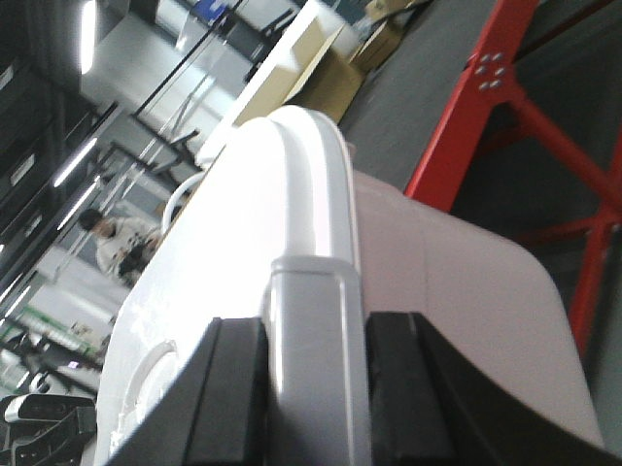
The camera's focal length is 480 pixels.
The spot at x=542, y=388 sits 201 millimeters from the camera.
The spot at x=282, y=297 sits 104 millimeters from the camera.
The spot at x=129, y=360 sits 247 millimeters from the camera.
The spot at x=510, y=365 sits 194 millimeters from the camera.
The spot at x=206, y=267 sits 187 millimeters from the camera.
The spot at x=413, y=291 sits 152 millimeters from the camera.
